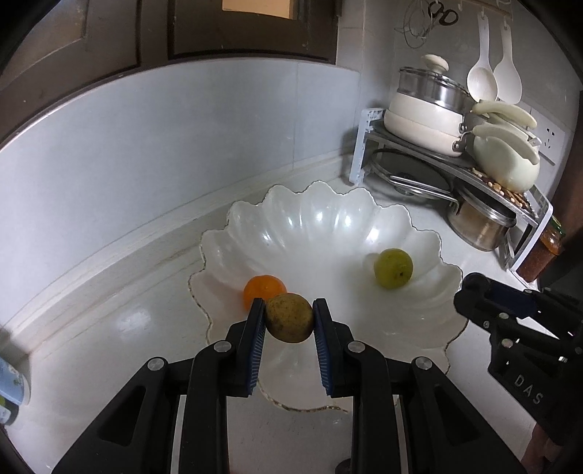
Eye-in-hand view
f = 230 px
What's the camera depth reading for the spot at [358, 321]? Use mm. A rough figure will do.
About 224 millimetres

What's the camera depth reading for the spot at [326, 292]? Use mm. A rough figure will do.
About 252 millimetres

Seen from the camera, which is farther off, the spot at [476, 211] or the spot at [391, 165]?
The spot at [391, 165]

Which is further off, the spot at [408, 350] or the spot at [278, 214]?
The spot at [278, 214]

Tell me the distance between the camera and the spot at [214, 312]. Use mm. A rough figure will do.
About 174 millimetres

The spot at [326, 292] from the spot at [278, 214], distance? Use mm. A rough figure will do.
About 116 millimetres

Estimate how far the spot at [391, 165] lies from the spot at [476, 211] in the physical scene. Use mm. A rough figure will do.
About 254 millimetres

